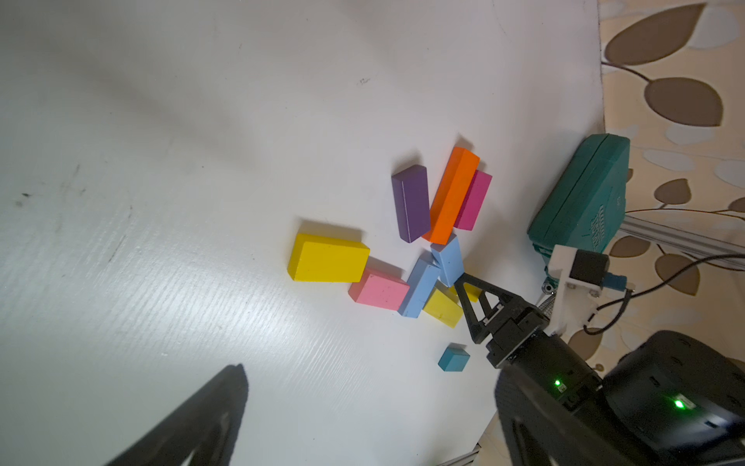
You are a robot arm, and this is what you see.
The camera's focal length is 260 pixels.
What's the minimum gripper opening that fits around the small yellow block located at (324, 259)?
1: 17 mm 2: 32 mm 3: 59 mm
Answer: 2
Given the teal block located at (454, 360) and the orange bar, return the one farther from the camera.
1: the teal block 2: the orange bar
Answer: 1
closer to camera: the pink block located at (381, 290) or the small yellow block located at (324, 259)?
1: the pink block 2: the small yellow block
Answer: 2
